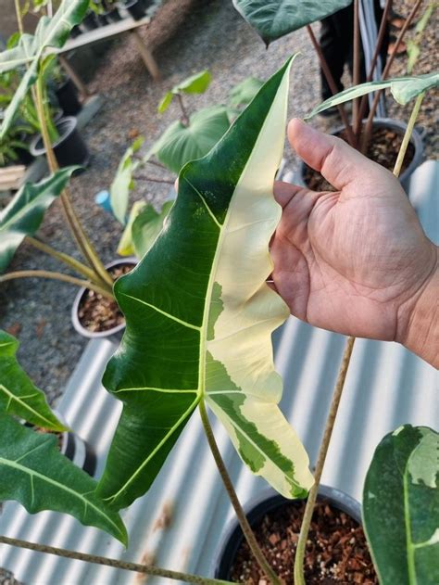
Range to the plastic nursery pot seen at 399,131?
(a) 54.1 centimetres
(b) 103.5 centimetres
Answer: b
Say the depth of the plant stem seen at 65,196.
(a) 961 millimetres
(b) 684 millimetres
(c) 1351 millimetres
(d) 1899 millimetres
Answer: a
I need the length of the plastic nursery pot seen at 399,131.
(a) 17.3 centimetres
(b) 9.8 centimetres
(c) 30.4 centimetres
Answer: a
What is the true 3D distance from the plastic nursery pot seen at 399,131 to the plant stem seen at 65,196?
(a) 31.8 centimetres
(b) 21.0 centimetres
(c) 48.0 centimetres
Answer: c
